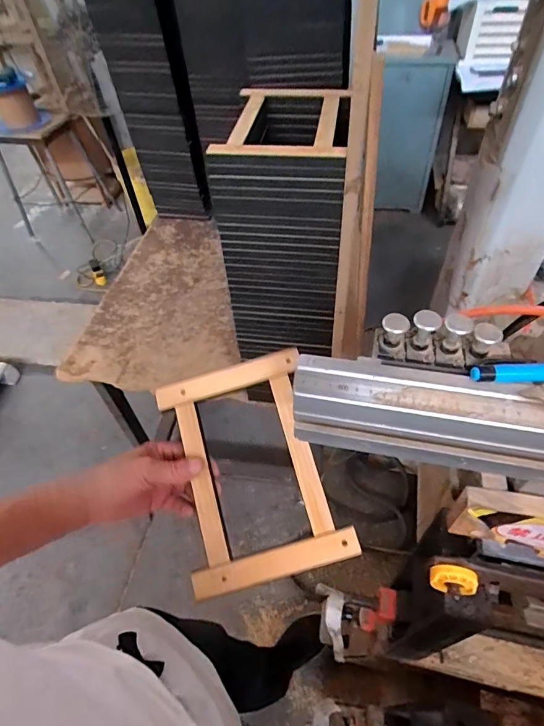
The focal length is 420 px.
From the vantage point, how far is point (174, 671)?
42.6 centimetres

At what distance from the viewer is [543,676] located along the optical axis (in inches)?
30.82

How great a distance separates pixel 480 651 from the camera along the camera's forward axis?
2.595 ft

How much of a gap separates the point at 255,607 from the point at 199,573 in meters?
1.040

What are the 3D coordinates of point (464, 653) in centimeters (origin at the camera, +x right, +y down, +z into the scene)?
(36.4, 54.9, 79.9)

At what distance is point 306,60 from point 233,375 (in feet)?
2.194

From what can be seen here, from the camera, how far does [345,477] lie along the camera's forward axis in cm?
160.5

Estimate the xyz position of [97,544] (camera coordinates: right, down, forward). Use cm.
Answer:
(-62.5, 65.1, 151.7)

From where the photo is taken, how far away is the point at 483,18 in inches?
83.62

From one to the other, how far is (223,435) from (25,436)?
935mm

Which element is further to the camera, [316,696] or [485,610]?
[316,696]

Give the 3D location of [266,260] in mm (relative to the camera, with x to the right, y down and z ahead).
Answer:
(-9, -166, 685)

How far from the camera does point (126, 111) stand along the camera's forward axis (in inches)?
57.32

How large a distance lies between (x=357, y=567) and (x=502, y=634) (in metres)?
0.659

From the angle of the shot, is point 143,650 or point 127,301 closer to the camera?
point 143,650

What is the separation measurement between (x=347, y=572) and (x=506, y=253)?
109.1 centimetres

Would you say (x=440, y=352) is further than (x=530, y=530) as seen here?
No

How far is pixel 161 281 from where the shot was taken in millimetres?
1390

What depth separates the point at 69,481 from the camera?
449 millimetres

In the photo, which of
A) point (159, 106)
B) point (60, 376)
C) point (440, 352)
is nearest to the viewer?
point (440, 352)

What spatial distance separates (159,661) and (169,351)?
85.5cm

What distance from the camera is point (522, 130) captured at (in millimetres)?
676

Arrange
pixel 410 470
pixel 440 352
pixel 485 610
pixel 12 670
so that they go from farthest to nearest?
pixel 410 470 → pixel 485 610 → pixel 440 352 → pixel 12 670
